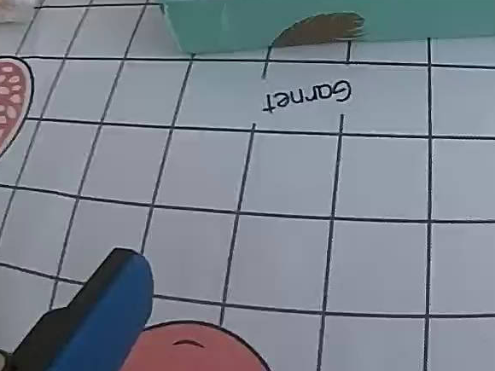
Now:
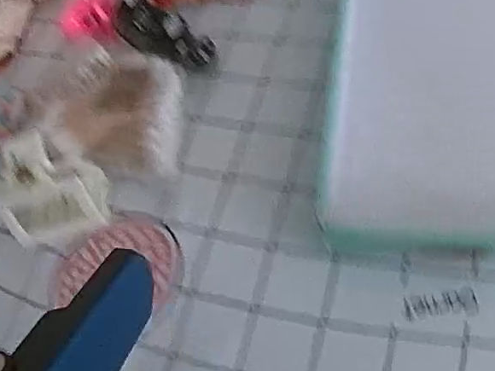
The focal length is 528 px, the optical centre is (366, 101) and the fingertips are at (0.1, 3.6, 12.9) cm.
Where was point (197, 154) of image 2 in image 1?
out of view
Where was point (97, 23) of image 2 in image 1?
out of view
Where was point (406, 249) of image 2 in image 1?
[271, 43]
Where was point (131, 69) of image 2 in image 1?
out of view
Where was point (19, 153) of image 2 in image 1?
out of view
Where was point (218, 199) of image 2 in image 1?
[75, 28]
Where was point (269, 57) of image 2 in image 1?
out of view
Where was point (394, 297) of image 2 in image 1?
[255, 95]
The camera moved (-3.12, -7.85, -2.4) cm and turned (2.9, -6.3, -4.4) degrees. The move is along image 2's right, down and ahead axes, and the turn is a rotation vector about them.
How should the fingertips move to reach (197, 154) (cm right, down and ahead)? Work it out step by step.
Same point in image 1: out of view, so can't triangulate
Estimated depth ~ 26.3 cm
Right of the camera ~ -8.7 cm
Down from the camera ~ 2.8 cm
Offset = (right, down, depth) - fingertips = (-8.7, 2.8, 26.3) - (0.1, 3.6, 12.9) = (-8.8, -0.8, 13.4) cm
Between the fingers? no
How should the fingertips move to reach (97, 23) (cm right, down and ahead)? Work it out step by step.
Same point in image 1: out of view, so can't triangulate
Estimated depth ~ 30.0 cm
Right of the camera ~ -17.0 cm
Down from the camera ~ -4.9 cm
Offset = (right, down, depth) - fingertips = (-17.0, -4.9, 30.0) - (0.1, 3.6, 12.9) = (-17.1, -8.5, 17.1) cm
Between the fingers? no
